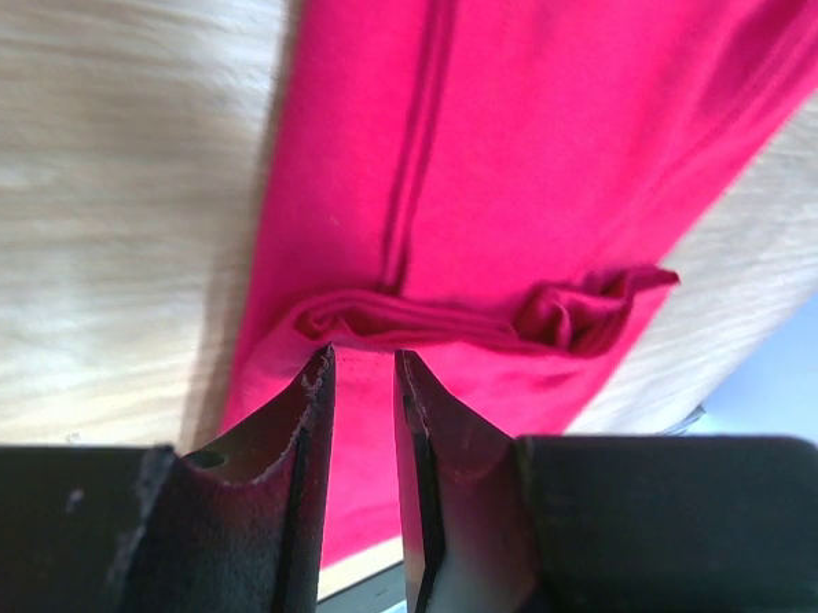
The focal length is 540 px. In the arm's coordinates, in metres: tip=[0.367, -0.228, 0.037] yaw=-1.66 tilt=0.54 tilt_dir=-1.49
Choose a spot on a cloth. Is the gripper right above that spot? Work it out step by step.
Cloth: pixel (510, 128)
Going straight down, the gripper lands at: (340, 317)
Error right in the image ≈ 0.054 m
Error up in the image ≈ 0.047 m
Image right, in the arm's axes = (cos(yaw), sin(yaw)) = (cos(-1.66), sin(-1.66)) = (-0.089, -0.996)
Image up, in the arm's axes = (-sin(yaw), cos(yaw)) = (0.996, -0.089)
Move = error right × image right + error up × image up = 0.054 × (-0.089, -0.996) + 0.047 × (0.996, -0.089) = (0.042, -0.058) m
Goal = tip + move = (0.367, -0.228) + (0.042, -0.058) = (0.409, -0.286) m
Distance to move = √(0.042² + (-0.058)²) = 0.072 m
Lined up (within 0.02 m)? 0.072 ≥ 0.02, so no
